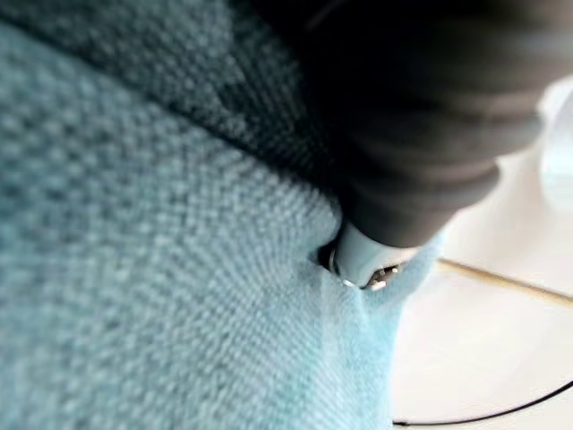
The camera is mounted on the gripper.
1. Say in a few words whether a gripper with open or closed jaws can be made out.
No jaws clearly visible
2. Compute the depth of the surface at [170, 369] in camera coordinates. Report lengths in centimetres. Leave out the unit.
6.7
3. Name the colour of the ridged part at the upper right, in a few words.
Black or dark grey
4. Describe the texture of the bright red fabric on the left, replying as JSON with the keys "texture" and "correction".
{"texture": "woven", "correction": "The fabric on the left is blue-teal, not bright red."}
